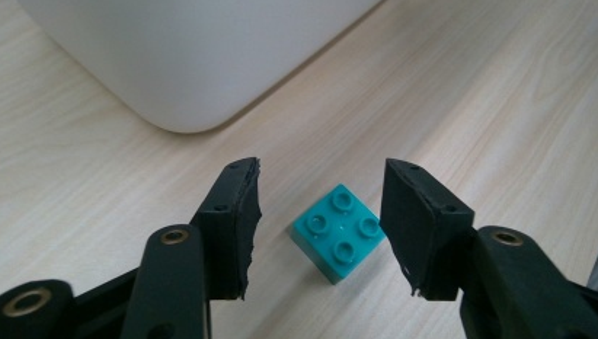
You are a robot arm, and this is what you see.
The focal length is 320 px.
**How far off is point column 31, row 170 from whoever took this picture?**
16.0 centimetres.

